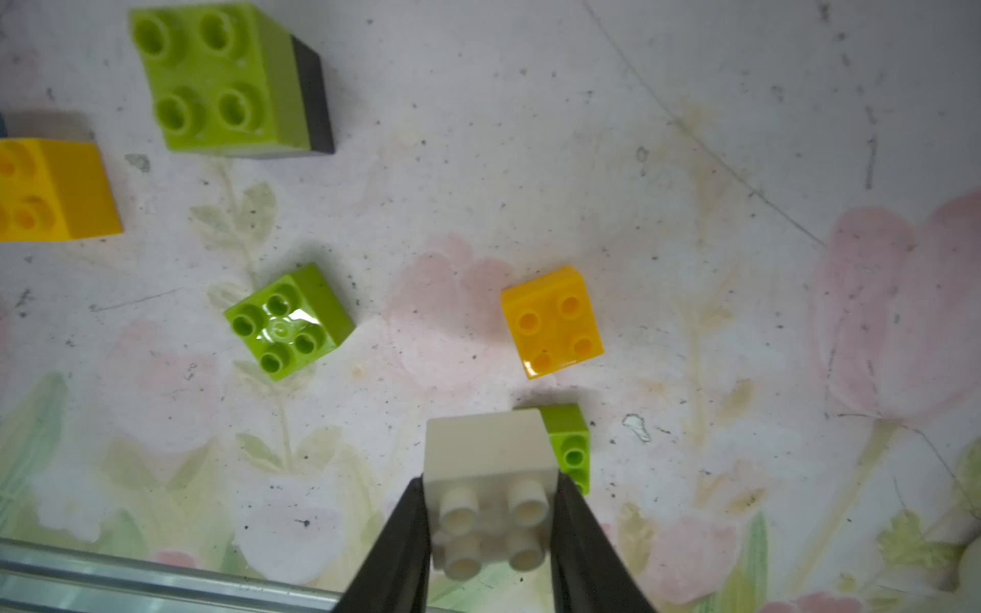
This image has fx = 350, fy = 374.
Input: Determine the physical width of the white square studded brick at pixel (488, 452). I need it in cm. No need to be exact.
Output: 3 centimetres wide.
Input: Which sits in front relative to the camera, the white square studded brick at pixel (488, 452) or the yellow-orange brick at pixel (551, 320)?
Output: The white square studded brick is the nearer one.
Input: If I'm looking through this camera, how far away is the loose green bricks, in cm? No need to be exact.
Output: That's 14 centimetres.
